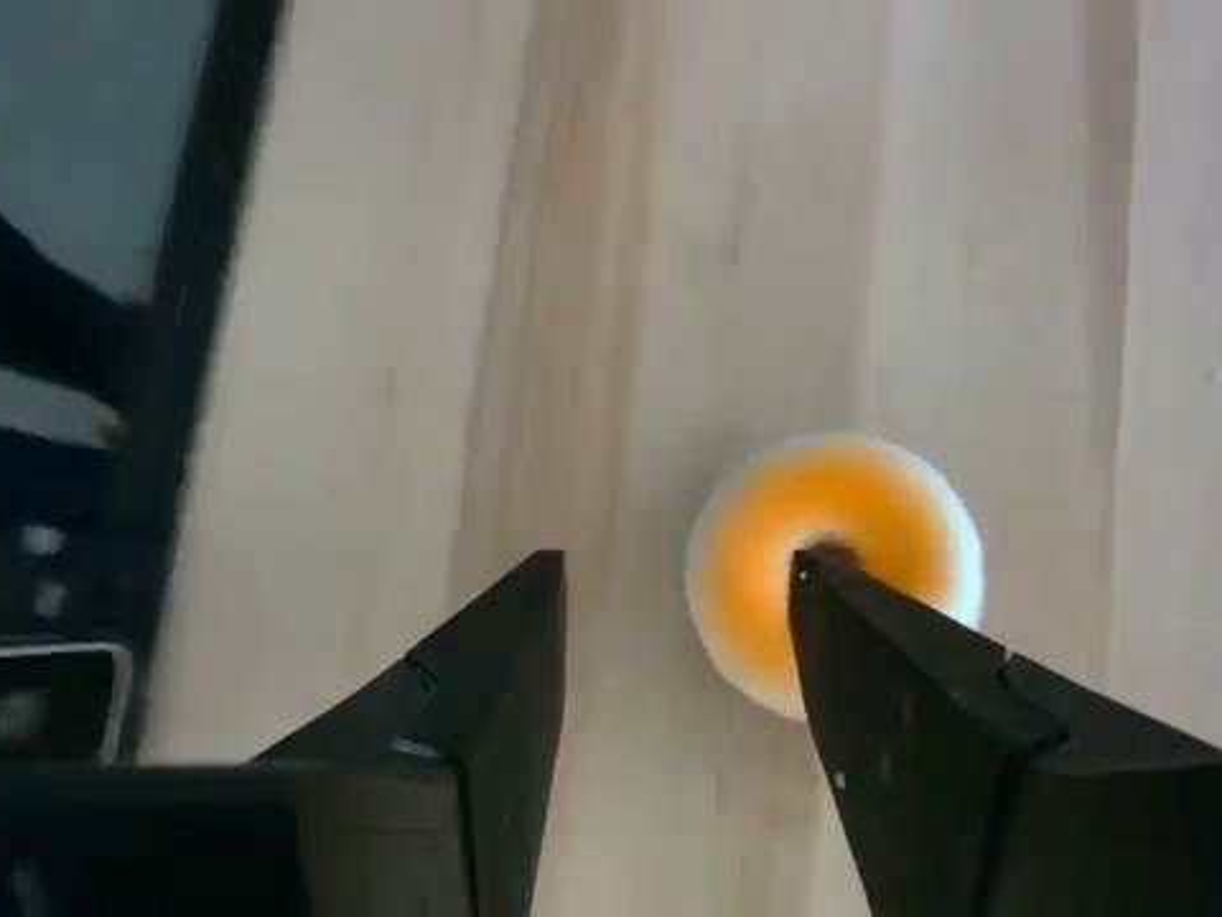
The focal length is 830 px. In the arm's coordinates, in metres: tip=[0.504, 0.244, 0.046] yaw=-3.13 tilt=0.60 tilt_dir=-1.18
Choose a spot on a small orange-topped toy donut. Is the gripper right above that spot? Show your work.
Small orange-topped toy donut: pixel (889, 515)
Spot straight below the gripper: (721, 601)
Offset right in the image ≈ 0.025 m
Offset up in the image ≈ 0.013 m
Image right, in the arm's axes = (cos(yaw), sin(yaw)) = (cos(-3.13), sin(-3.13)) = (-1.000, -0.012)
Image up, in the arm's axes = (-sin(yaw), cos(yaw)) = (0.012, -1.000)
Move = offset right × image right + offset up × image up = 0.025 × (-1.000, -0.012) + 0.013 × (0.012, -1.000) = (-0.025, -0.013) m
Target = tip + move = (0.504, 0.244) + (-0.025, -0.013) = (0.479, 0.231) m
Length of the move = √((-0.025)² + (-0.013)²) = 0.028 m
Lined up (within 0.02 m)? 0.028 ≥ 0.02, so no
